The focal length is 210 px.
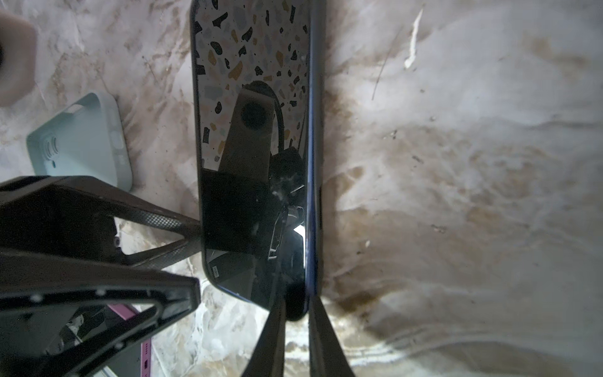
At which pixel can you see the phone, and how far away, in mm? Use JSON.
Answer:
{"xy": [248, 49], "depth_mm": 88}

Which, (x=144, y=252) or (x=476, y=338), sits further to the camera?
(x=144, y=252)

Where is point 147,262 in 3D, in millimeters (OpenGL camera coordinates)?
(-91, -43, -128)

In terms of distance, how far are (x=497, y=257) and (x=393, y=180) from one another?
4.3 cm

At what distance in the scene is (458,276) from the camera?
8.1cm

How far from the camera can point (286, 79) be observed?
0.087 metres

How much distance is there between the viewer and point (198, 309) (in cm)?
15.0

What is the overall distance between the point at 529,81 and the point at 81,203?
0.645ft

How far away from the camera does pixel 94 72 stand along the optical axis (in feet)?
0.551

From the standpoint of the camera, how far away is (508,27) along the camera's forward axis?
6.7 cm

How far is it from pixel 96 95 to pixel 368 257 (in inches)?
8.15

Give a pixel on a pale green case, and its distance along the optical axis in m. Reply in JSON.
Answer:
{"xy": [82, 140], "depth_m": 0.187}

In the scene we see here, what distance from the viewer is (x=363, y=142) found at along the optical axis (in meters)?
0.089

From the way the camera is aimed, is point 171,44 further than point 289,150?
Yes

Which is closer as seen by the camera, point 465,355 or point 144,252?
point 465,355

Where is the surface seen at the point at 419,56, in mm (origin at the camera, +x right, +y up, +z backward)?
(45, 45, -77)

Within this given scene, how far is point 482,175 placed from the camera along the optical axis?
0.244ft

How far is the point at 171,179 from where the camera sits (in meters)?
0.145

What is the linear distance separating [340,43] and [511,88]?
6.1 centimetres
